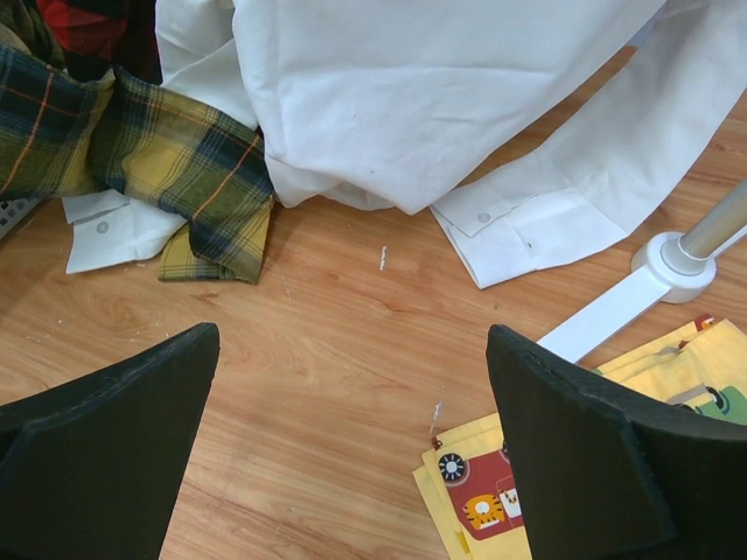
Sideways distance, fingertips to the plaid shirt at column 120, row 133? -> Left 20.8 cm.
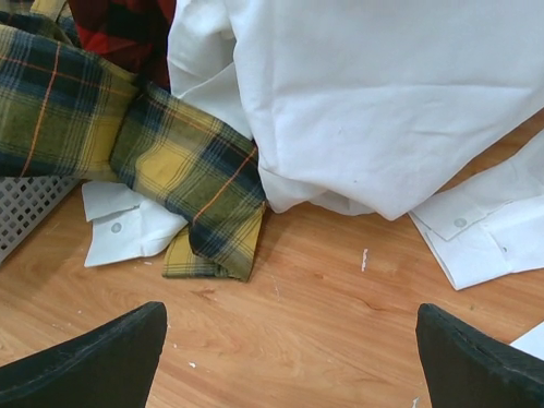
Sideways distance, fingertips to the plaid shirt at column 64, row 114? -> Left 20.3 cm.
